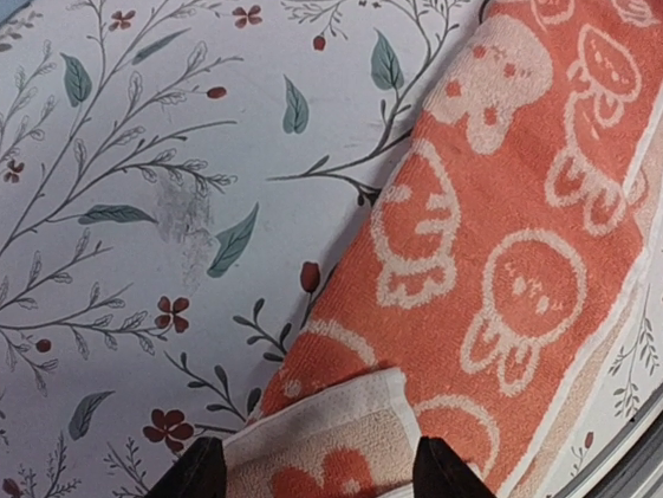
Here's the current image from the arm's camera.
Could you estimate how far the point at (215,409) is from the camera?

Maybe 0.140 meters.

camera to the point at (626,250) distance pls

The depth is 0.153 meters.

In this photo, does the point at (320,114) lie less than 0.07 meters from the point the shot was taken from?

no

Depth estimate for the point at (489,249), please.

Depth: 0.150 meters.

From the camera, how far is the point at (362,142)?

Its depth is about 0.156 meters.

